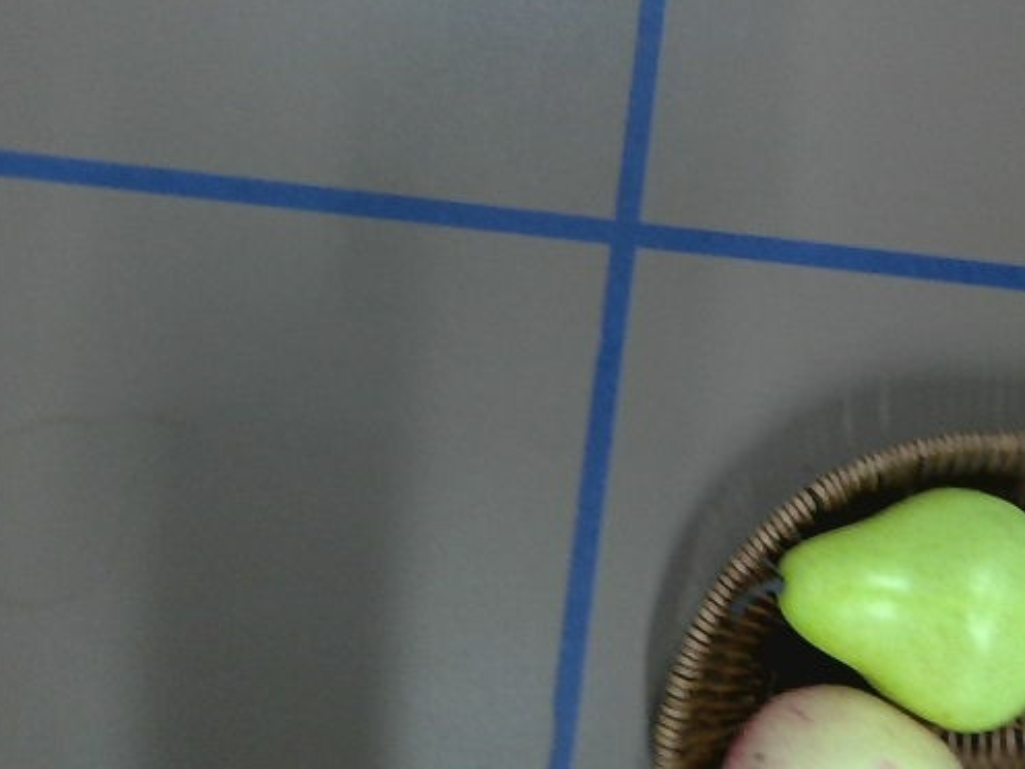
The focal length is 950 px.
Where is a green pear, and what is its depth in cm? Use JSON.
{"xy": [943, 594], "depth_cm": 31.1}
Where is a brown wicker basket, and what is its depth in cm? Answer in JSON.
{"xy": [740, 656], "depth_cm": 34.7}
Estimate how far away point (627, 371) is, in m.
0.368
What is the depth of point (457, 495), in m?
0.359
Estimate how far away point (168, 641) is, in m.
0.348
